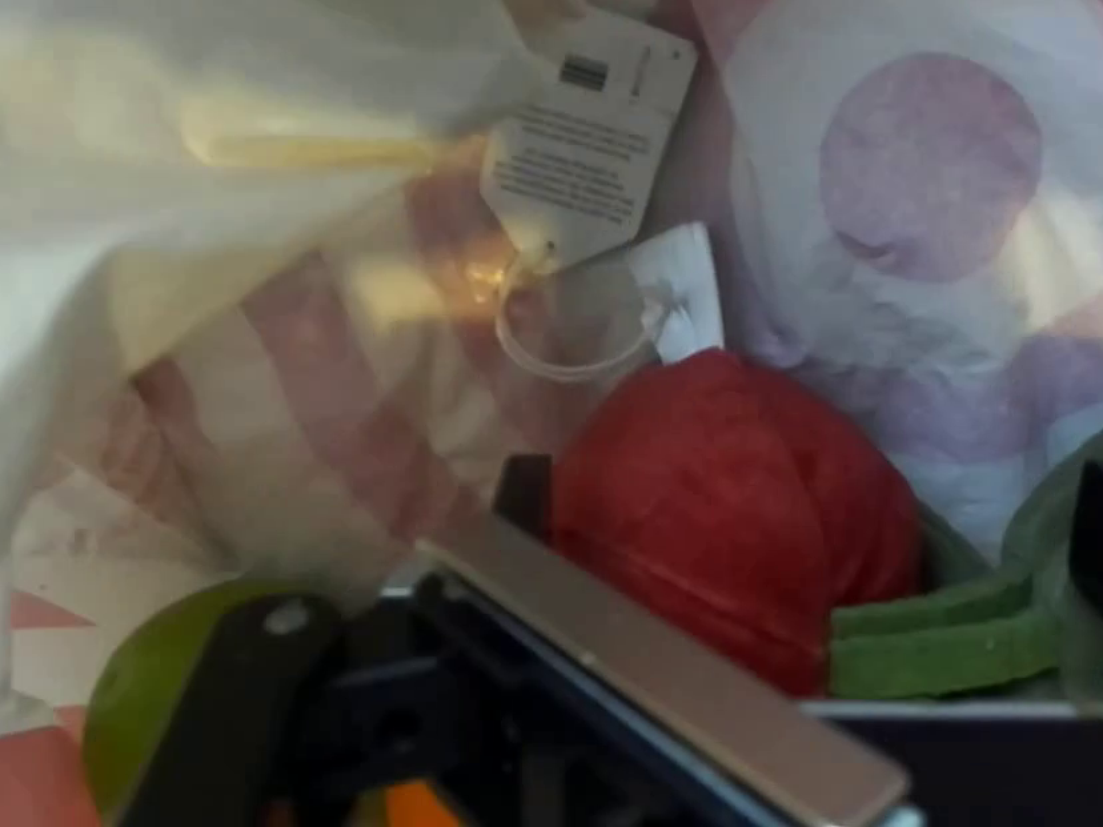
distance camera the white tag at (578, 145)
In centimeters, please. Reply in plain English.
From the lens, the white tag at (578, 145) is about 19.2 centimeters away.
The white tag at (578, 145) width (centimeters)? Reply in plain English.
The real width of the white tag at (578, 145) is roughly 3.0 centimeters.
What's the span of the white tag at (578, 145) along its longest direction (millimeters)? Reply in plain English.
The estimated length of the white tag at (578, 145) is 51 millimeters.
